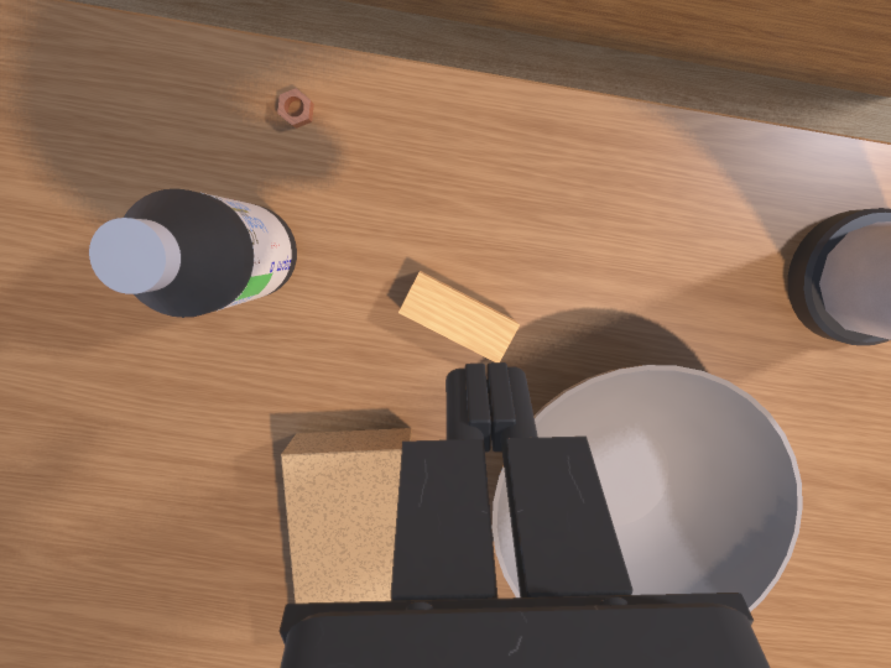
From the jaws, how far left or right is the bowl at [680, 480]?
[A] right by 156 mm
[B] left by 156 mm
A

How far is the box at [343, 512] from the end of the gripper fingers?
[A] 370 mm
[B] 610 mm
[C] 224 mm
[D] 136 mm
C

Must the end effector translate rightward to align with the nut?
[A] Yes
[B] No
B

Left or right: which way must the jaws travel to line up with the point at [817, 406]?
[A] left
[B] right
B

Is it a move to the right to line the TCP up with the bottle?
[A] Yes
[B] No
B

From this vantage point, how far off is the bottle?
[A] 336 mm
[B] 239 mm
B

